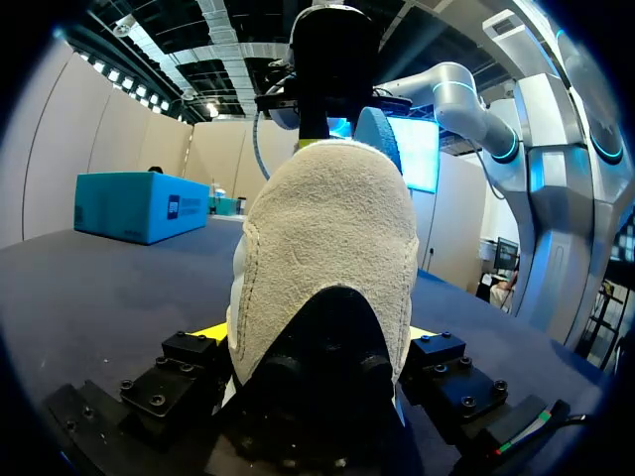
(1) What depth would a depth sensor at the camera report for point [213, 259]?
Solution: The scene depth at point [213, 259] is 1.1 feet.
(2) What's the distance from my viewpoint to point [237, 194]?
Solution: Point [237, 194] sits 7.6 feet from the camera.
(3) Does point [306, 208] fall at a range of less than 0.32 feet from the camera? Reply YES or NO.
Solution: YES
(4) Checking: how far is point [301, 202] from my camera right now?
Solution: Point [301, 202] is at a depth of 0.2 feet.
(5) what depth is point [412, 131] at
Solution: As far as I can tell, point [412, 131] is 4.8 feet from the camera.
